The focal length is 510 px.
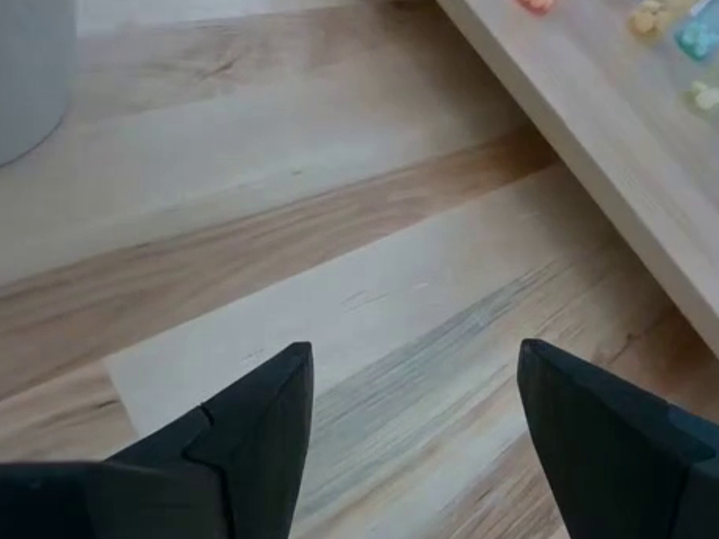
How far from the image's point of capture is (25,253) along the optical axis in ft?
0.540

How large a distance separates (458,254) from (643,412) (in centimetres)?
16.1

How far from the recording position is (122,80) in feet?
0.679

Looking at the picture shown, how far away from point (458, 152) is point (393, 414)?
140 millimetres

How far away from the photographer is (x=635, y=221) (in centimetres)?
21.7

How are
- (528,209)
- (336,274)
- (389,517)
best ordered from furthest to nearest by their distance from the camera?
(528,209) > (336,274) > (389,517)

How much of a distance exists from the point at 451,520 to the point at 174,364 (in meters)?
0.109

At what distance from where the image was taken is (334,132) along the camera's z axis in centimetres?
23.5

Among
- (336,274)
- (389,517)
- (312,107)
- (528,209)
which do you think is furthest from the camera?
(528,209)

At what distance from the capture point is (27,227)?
6.63 inches

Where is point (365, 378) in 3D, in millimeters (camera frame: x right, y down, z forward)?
(2, 40, 186)

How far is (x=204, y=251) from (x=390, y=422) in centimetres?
9.2

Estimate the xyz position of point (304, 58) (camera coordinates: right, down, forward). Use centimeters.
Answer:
(-2.7, -10.3, 25.0)

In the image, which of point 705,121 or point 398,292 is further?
point 705,121

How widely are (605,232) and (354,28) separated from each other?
0.572 feet

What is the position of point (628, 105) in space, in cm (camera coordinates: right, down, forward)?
(13.6, -8.3, 25.2)

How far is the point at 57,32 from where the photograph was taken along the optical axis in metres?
0.159

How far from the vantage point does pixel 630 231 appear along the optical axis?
220 millimetres

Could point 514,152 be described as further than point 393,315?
Yes

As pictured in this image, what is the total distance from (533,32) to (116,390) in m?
0.243

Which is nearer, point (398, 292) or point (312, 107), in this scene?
point (398, 292)

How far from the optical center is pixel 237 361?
173 mm

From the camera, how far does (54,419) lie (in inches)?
5.79
